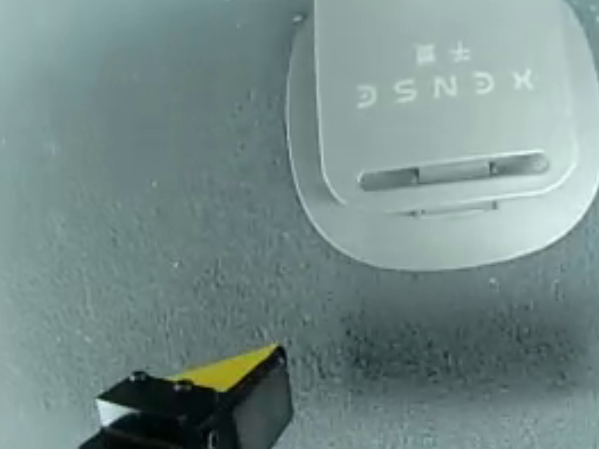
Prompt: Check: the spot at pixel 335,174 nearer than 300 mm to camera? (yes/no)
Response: yes

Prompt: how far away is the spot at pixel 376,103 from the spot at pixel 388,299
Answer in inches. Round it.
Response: 2

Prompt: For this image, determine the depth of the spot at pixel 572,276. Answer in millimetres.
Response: 111

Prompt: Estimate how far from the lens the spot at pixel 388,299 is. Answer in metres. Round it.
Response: 0.13

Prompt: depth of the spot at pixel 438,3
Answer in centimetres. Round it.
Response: 10

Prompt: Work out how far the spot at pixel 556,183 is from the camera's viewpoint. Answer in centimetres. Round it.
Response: 10

